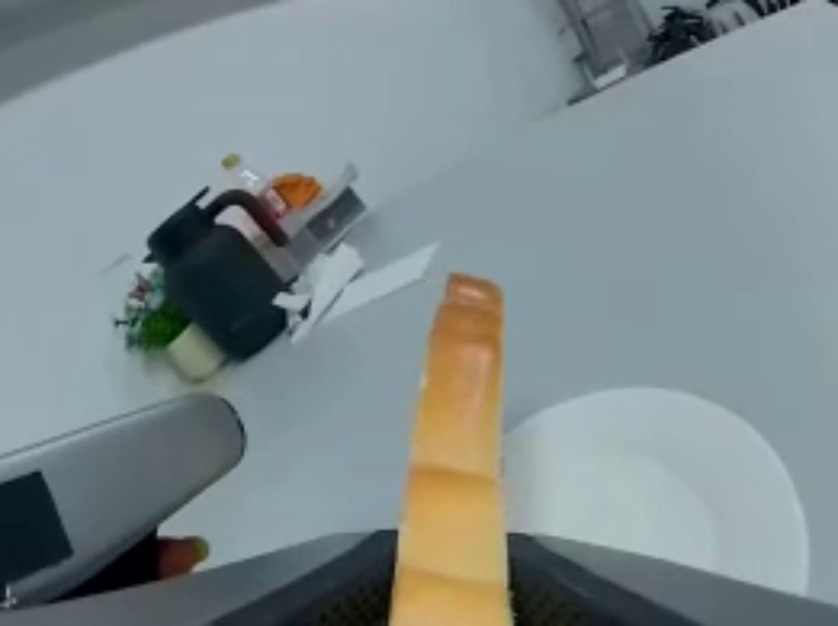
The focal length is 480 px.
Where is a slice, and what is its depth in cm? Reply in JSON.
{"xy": [447, 608], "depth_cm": 8.3}
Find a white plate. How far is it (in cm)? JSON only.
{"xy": [640, 470], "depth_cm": 17.5}
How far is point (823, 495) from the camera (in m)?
0.13
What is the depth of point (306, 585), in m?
0.08
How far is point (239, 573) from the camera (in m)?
0.08
